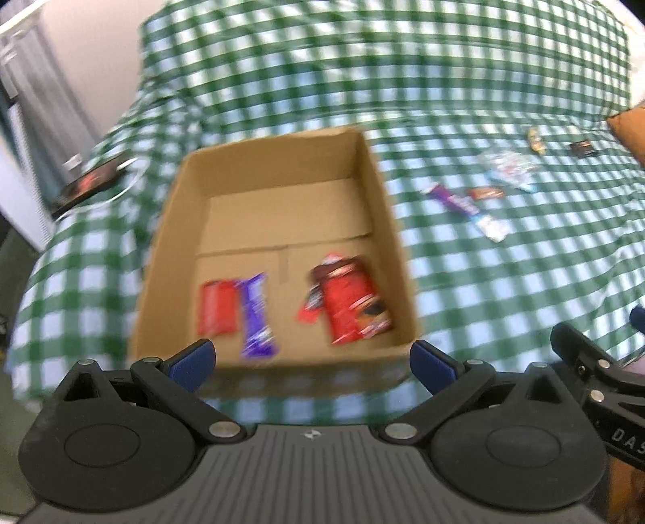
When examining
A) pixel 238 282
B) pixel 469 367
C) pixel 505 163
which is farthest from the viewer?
pixel 505 163

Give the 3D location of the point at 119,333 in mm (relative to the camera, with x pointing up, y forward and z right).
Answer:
(-81, 314, -244)

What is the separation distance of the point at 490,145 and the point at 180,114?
0.69 metres

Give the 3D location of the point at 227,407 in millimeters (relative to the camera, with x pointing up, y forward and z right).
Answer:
(-175, 340, -109)

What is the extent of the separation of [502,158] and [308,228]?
442 millimetres

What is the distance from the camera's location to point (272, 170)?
18.77 inches

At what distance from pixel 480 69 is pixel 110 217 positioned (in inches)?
32.78

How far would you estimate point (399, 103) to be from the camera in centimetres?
61.3

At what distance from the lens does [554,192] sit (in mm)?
455

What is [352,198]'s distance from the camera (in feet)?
1.54

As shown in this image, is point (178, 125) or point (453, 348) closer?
point (453, 348)

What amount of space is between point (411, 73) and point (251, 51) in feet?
1.20

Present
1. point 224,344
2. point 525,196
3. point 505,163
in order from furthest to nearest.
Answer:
point 505,163 → point 525,196 → point 224,344

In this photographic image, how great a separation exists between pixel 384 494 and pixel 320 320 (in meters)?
0.32

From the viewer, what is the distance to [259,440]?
5.6 cm

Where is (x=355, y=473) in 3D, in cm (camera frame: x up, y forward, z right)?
(-3.9, 4.7, 0.8)

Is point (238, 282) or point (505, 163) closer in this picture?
point (238, 282)

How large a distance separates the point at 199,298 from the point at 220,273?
0.05 metres

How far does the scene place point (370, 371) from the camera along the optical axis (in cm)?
26.4

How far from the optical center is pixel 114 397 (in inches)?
2.54

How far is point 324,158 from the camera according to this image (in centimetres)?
46.0

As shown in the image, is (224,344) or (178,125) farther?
(178,125)

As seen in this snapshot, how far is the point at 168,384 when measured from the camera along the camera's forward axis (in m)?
0.08
